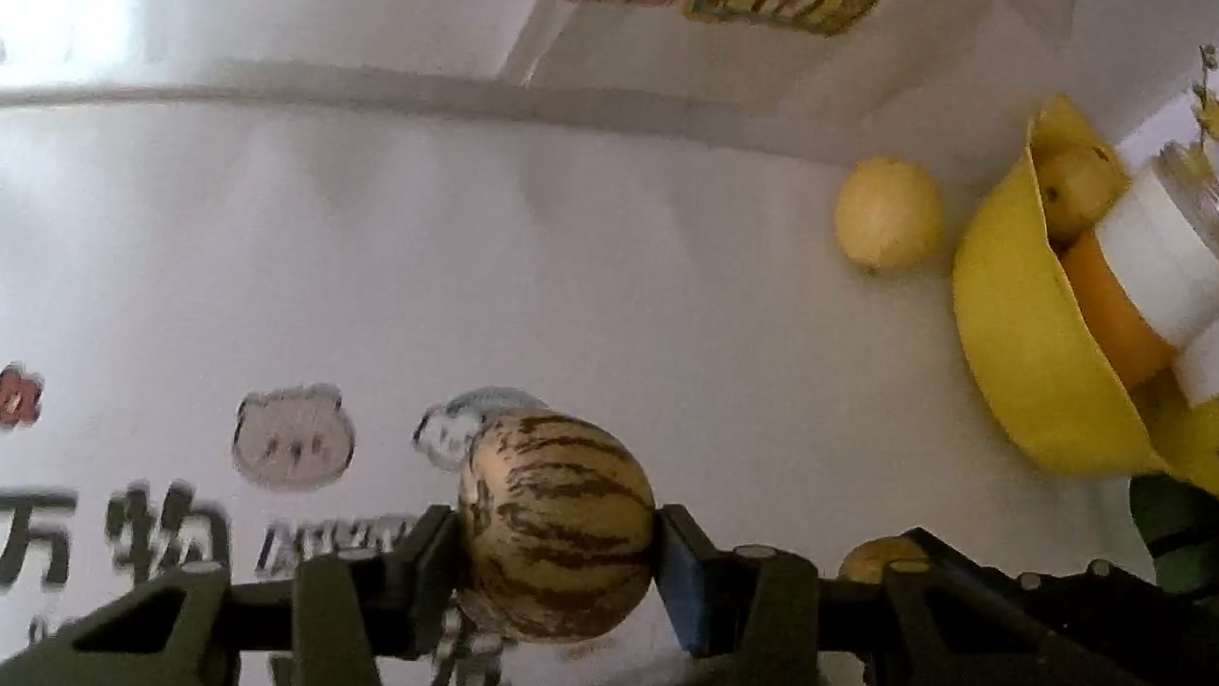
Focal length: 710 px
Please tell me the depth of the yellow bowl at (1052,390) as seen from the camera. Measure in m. 0.263 m
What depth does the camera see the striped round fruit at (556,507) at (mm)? 132 mm
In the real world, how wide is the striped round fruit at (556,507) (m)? 0.038 m
